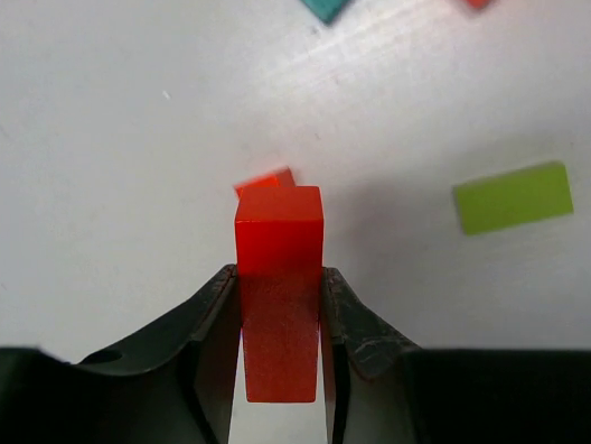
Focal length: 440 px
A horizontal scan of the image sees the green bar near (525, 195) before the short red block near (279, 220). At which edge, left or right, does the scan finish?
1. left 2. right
1
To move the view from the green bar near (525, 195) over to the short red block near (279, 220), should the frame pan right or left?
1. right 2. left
2
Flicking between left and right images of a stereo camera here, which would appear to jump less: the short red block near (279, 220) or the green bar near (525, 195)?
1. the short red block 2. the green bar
2
